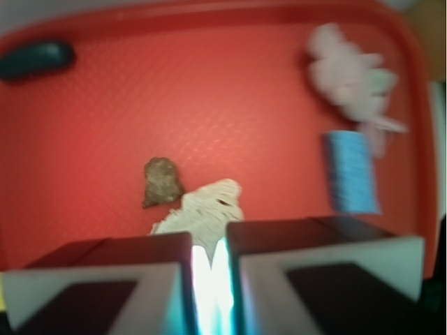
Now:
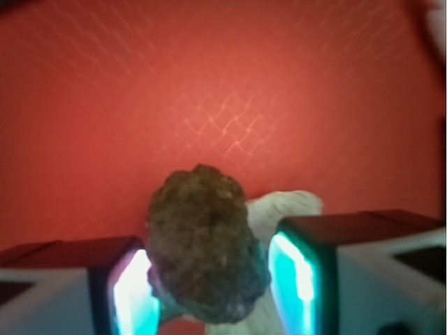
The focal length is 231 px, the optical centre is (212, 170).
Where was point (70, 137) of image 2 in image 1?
[89, 154]
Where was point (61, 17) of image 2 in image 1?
[81, 80]
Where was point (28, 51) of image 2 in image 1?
[60, 100]
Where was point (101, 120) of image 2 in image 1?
[109, 144]
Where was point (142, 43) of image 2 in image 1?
[133, 98]
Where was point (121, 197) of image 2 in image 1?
[121, 191]
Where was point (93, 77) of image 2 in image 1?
[104, 118]
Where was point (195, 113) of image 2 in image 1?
[165, 138]
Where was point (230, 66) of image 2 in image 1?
[185, 110]
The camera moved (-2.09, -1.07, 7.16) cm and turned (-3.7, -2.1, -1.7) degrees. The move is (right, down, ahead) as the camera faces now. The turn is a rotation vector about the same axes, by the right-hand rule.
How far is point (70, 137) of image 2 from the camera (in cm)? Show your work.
Same point in image 1: (89, 154)
Lens distortion: too large to triangulate
Depth ≈ 11.0 cm
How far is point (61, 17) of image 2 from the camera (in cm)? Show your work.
Same point in image 1: (81, 80)
Lens distortion: too large to triangulate
Depth ≈ 10.4 cm
